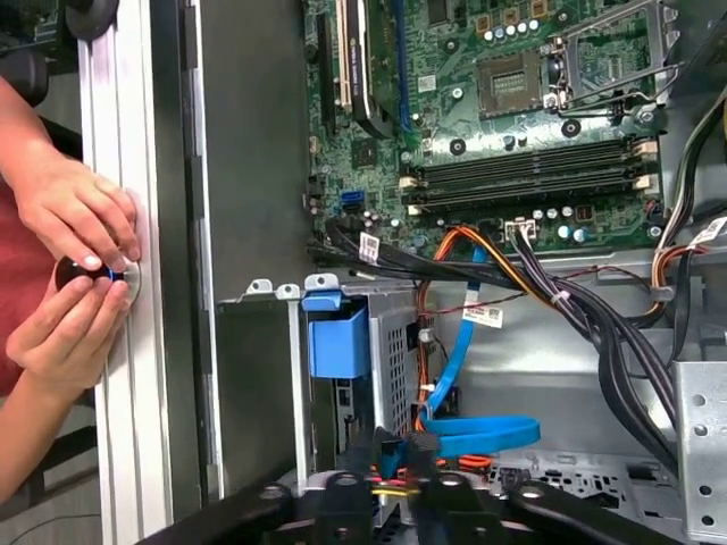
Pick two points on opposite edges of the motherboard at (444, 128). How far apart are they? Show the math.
Actual size ≈ 25.2 cm
Endpoints: (310, 128), (663, 128)
Size in the image = 663 - 310 = 353 px
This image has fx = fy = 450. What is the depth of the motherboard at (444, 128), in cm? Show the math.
Distance from the camera = focal length × actual size / size in the image = 450 × 25.2 / 353 = 32.1 cm
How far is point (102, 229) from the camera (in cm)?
42.3
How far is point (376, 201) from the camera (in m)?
0.351
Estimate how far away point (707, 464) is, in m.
0.151
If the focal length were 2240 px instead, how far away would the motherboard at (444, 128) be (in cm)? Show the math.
Distance from the camera = focal length × actual size / size in the image = 2240 × 25.2 / 353 = 159.9 cm
